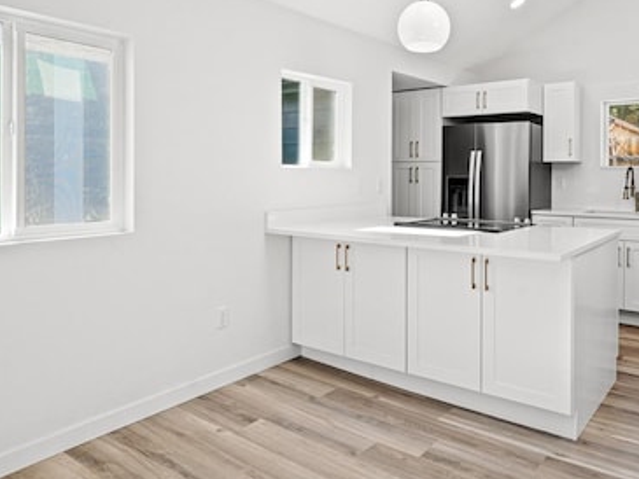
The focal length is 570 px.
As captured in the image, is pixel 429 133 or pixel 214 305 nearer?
pixel 214 305

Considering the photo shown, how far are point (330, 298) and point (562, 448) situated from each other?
63.7 inches

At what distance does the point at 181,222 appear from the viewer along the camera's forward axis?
328cm

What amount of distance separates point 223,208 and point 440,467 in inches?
73.9

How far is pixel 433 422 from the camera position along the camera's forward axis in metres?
2.99

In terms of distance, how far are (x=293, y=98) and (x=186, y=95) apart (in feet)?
3.28

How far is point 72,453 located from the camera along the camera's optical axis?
9.33 feet

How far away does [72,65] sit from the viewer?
2837mm

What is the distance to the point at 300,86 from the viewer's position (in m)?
4.06

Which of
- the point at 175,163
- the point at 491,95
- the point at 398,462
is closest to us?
the point at 398,462

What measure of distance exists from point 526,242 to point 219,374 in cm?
195

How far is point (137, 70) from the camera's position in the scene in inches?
118

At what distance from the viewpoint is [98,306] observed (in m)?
2.96

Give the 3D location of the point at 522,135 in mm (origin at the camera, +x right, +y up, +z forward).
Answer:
(1835, 940, 4940)

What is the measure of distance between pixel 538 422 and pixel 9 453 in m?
2.41

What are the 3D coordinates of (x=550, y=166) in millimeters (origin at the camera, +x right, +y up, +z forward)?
(2310, 726, 5464)

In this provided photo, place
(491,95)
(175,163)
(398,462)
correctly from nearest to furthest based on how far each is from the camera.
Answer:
(398,462)
(175,163)
(491,95)

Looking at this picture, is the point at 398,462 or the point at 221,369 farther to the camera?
the point at 221,369

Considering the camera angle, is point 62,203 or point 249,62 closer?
point 62,203

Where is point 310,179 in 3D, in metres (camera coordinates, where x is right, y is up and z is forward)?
(-0.05, 0.44, 4.08)

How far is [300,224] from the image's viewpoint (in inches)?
154

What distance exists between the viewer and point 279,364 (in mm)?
3920

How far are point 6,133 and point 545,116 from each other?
4420 mm
